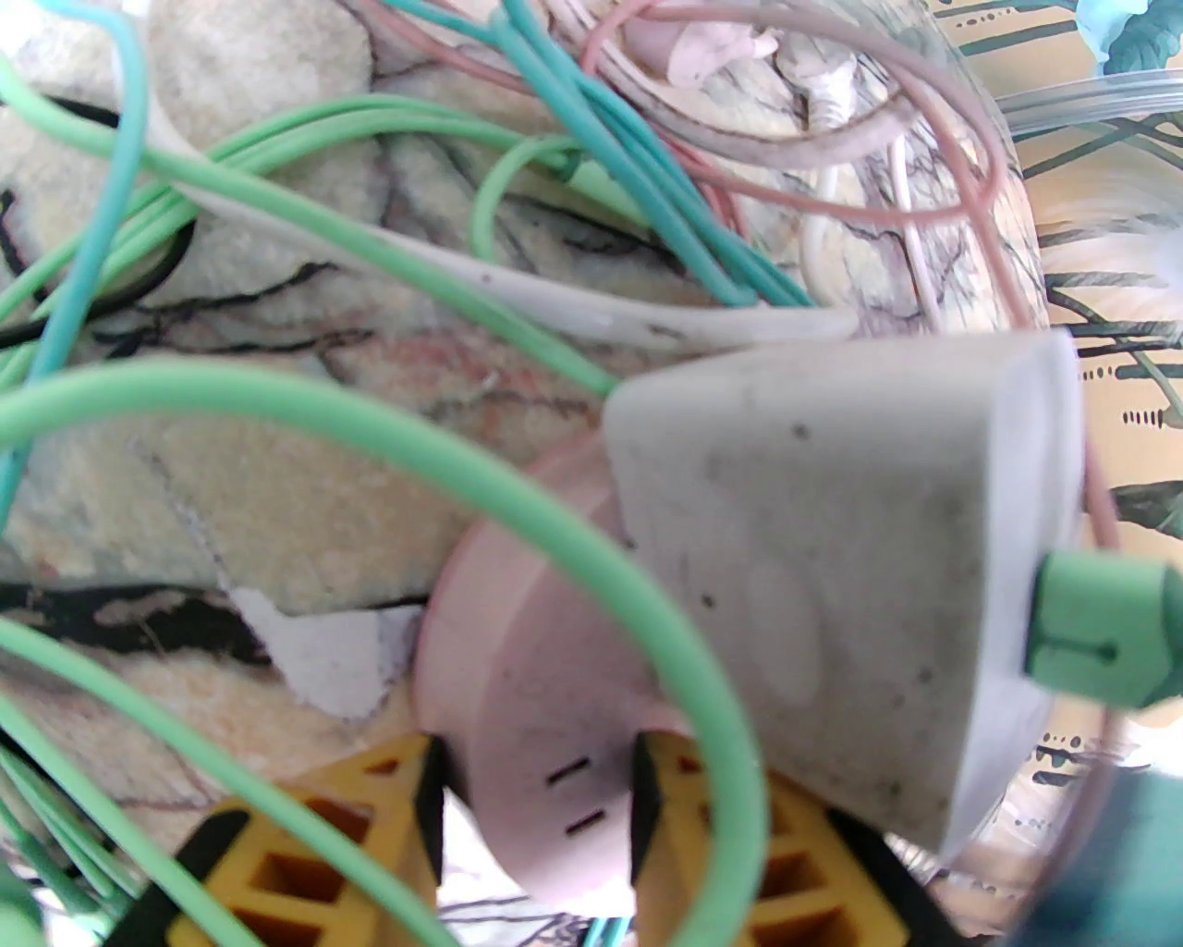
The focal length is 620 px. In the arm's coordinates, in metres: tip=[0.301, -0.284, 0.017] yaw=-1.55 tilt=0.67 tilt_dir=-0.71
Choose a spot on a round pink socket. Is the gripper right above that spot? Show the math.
Round pink socket: pixel (540, 695)
Where the gripper would land: (507, 740)
Error right in the picture ≈ 0.001 m
Error up in the picture ≈ 0.011 m
Picture right, in the arm's axes = (cos(yaw), sin(yaw)) = (cos(-1.55), sin(-1.55)) = (0.021, -1.000)
Picture up, in the arm's axes = (-sin(yaw), cos(yaw)) = (1.000, 0.021)
Move = error right * picture right + error up * picture up = 0.001 * (0.021, -1.000) + 0.011 * (1.000, 0.021) = (0.011, -0.001) m
Goal = tip + move = (0.301, -0.284) + (0.011, -0.001) = (0.312, -0.285) m
Distance to move = sqrt(0.011^2 + (-0.001)^2) = 0.011 m
Lined up (within 0.02 m)? 0.011 < 0.02, so yes
